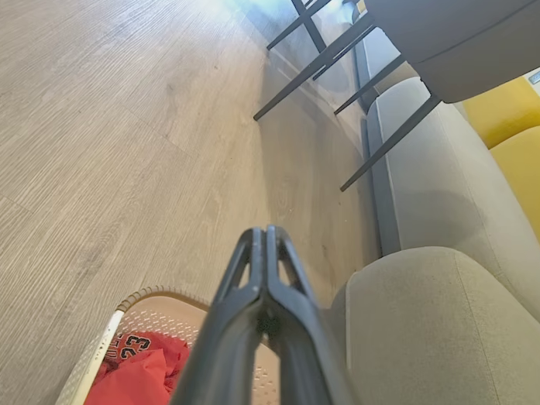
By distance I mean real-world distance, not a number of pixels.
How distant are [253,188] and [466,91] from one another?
2.096 ft

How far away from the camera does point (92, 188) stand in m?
0.630

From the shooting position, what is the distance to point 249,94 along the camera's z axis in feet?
3.790

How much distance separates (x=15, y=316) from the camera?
464 mm

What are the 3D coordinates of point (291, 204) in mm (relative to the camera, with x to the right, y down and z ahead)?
(57, 4, 1012)

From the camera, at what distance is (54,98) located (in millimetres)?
663

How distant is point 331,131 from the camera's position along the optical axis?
1462 millimetres

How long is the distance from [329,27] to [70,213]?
1.733 meters

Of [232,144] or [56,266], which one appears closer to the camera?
[56,266]

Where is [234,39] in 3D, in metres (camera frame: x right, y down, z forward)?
(-0.122, -0.557, 1.267)

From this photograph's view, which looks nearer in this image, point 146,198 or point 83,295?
point 83,295

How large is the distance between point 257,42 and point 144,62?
63.0 cm

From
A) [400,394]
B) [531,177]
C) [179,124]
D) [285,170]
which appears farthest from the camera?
[531,177]

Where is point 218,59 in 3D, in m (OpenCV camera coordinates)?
(-0.156, -0.438, 1.135)

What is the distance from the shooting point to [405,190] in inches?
48.44

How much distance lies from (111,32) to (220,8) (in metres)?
0.576

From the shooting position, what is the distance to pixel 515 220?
1.179m

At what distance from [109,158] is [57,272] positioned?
0.786ft

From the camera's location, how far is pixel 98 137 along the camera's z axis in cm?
68.8

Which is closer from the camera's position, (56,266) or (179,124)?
(56,266)

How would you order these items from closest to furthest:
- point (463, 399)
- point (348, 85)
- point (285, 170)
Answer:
point (463, 399), point (285, 170), point (348, 85)

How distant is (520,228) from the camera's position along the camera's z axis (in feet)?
3.778

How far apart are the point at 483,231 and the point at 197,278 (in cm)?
73.3
